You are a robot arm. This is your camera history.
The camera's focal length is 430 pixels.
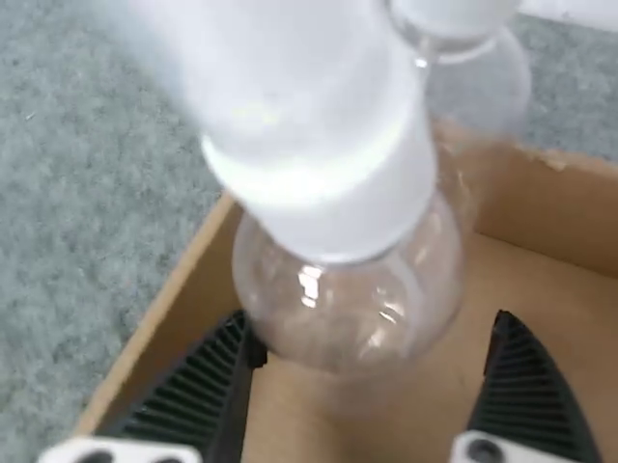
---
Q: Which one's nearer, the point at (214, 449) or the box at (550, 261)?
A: point at (214, 449)
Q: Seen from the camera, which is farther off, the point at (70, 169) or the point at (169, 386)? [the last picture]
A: point at (70, 169)
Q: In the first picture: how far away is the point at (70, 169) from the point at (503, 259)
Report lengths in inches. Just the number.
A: 7.8
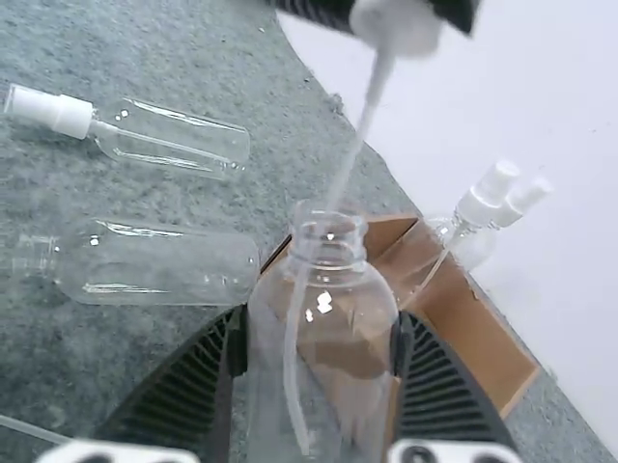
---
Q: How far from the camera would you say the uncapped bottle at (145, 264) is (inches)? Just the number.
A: 9.7
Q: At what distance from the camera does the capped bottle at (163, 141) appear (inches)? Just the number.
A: 13.0
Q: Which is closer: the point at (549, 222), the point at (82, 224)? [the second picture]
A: point at (82, 224)
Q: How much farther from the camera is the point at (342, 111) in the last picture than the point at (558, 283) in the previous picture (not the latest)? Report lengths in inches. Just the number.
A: 17.3
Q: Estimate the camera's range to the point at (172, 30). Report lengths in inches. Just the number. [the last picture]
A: 18.3
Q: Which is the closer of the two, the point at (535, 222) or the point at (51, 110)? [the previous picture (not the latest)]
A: point at (535, 222)
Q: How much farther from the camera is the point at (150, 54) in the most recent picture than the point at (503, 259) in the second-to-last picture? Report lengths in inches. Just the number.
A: 9.2
